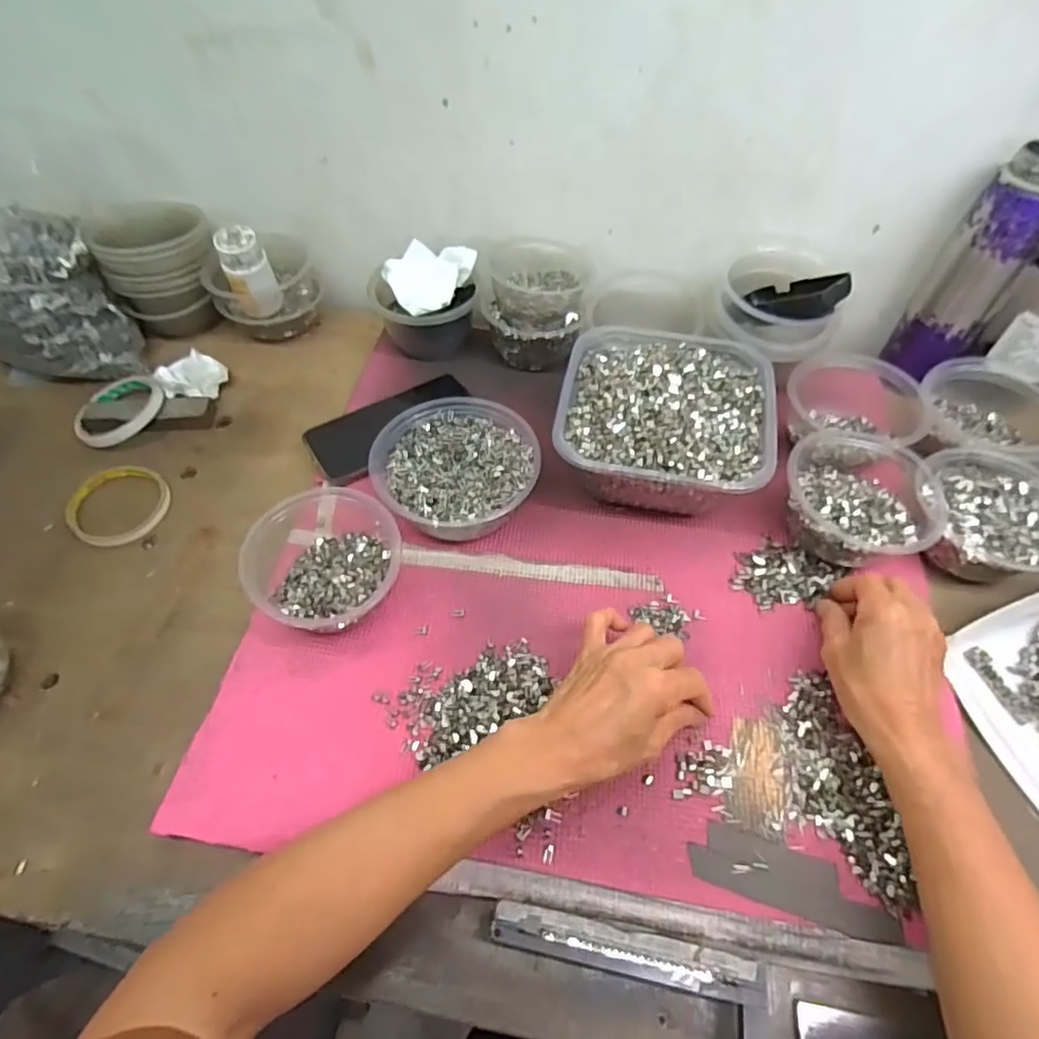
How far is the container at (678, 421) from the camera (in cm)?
53.2
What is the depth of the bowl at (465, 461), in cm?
51.9
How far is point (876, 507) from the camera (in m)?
0.466
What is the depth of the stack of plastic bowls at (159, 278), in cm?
65.1
